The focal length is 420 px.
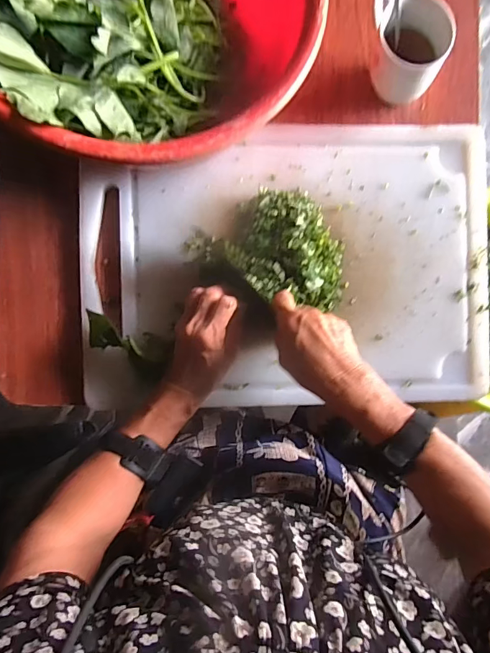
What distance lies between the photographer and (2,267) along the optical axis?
0.534 m

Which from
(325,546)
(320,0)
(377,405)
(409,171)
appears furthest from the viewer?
(409,171)

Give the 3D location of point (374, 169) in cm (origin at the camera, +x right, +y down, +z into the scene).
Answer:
(16.2, -18.7, 53.8)

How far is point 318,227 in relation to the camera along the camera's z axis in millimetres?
516

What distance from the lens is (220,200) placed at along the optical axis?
1.755 feet

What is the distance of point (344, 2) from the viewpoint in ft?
1.915

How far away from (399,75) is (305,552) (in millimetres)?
512

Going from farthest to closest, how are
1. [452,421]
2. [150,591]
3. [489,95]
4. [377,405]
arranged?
[489,95]
[452,421]
[377,405]
[150,591]

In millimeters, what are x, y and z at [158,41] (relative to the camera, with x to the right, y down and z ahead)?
(-78, -266, 465)

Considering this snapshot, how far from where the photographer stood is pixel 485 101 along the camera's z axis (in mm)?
1107

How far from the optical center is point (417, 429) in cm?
35.1

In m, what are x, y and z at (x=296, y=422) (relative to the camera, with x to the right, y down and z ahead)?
(0.077, 0.142, 0.590)

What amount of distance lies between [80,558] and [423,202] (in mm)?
537

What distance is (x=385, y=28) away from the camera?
1.661 feet

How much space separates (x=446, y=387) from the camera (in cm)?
49.4

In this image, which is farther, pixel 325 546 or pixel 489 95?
pixel 489 95

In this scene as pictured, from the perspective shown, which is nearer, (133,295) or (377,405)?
(377,405)

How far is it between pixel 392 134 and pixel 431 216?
0.114 m

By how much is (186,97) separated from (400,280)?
0.307m

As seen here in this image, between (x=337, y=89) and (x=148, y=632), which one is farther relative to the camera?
(x=337, y=89)

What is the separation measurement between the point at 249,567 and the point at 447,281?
41.3 centimetres

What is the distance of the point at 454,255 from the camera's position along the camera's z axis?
1.693ft

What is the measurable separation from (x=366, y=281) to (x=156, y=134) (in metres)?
0.275
